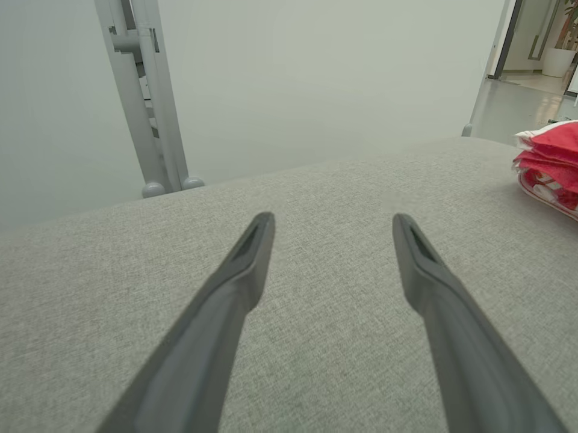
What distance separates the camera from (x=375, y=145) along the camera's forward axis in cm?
80.4

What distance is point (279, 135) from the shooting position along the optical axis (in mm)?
656

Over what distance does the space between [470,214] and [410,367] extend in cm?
17.5

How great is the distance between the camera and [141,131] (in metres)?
0.546

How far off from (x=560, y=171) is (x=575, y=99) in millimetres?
3844

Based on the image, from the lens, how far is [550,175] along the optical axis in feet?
0.866

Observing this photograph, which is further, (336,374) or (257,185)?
(257,185)

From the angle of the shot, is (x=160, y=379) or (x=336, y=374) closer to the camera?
(x=160, y=379)

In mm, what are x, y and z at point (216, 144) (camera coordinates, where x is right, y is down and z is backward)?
(-144, -145, -606)

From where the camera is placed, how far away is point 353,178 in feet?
1.084

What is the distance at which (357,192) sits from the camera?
0.294 metres

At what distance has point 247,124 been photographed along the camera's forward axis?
614 mm

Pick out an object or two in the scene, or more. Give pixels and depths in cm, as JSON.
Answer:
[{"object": "grey post", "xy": [143, 102], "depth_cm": 52.4}]

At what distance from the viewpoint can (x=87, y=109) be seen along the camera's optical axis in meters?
0.495

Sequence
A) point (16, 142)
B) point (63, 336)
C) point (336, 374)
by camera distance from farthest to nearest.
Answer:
point (16, 142) → point (63, 336) → point (336, 374)

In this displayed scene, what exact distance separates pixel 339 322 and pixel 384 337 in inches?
1.02

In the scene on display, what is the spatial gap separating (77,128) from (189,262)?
1.433ft

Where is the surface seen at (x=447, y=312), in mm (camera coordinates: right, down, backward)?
(39, 24, -70)
